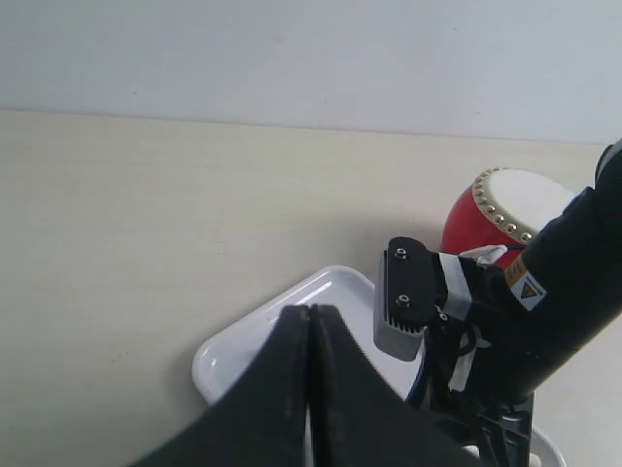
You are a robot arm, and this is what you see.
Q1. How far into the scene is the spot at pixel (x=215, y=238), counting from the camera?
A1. 0.486 m

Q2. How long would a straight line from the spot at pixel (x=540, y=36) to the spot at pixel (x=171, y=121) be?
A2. 0.496 m

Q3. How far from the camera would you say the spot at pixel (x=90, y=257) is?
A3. 0.438 m

